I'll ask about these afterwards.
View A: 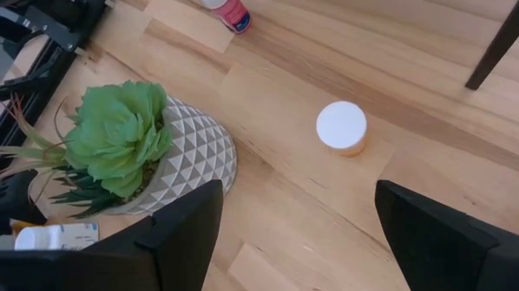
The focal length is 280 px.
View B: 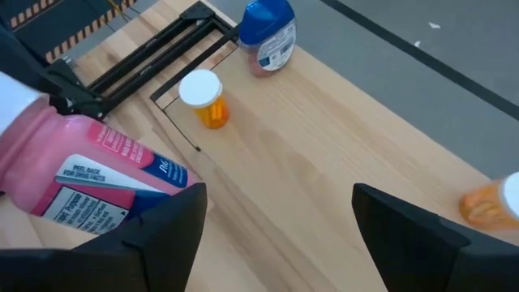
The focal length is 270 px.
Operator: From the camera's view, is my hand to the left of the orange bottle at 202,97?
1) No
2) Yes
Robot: 1
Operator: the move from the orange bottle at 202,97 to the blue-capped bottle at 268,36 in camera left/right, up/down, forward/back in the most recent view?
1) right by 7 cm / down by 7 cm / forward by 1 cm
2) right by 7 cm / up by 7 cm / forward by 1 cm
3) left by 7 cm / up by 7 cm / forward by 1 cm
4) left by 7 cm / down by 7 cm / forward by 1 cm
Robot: 2
